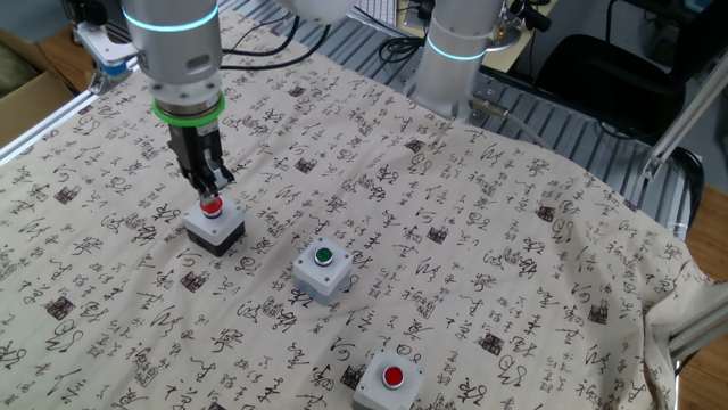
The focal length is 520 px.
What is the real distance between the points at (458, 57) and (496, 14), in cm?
10.3
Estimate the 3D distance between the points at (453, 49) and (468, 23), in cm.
6.2
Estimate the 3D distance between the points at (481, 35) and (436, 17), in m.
0.094
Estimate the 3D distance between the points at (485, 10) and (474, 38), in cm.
5.8
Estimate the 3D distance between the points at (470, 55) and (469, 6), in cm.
10.6
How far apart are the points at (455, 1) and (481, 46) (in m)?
0.111
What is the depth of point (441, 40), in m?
1.006
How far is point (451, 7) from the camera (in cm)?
95.2
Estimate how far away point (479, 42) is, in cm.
99.7
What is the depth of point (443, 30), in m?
0.990
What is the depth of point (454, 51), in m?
1.008
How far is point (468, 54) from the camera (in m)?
1.011
